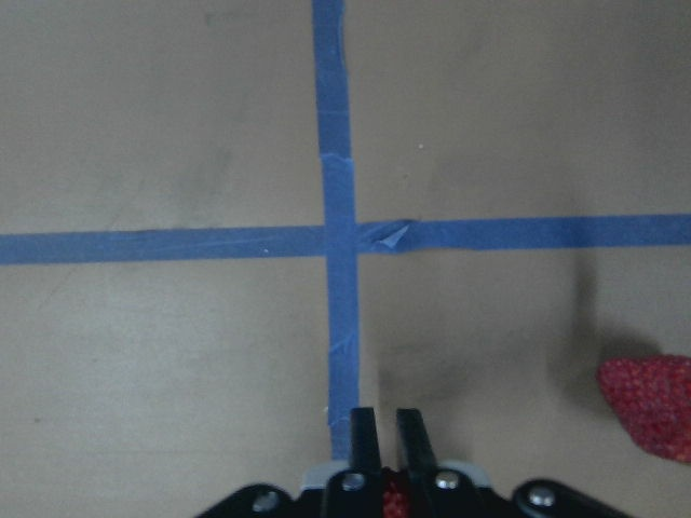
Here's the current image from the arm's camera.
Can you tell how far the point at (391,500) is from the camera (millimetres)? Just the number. 140
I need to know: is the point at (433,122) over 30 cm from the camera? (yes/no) No.
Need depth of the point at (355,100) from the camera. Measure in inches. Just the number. 6.1
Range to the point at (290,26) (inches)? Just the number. 6.0
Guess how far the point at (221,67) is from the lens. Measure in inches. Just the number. 6.0
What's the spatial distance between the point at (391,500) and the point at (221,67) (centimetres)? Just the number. 13.7
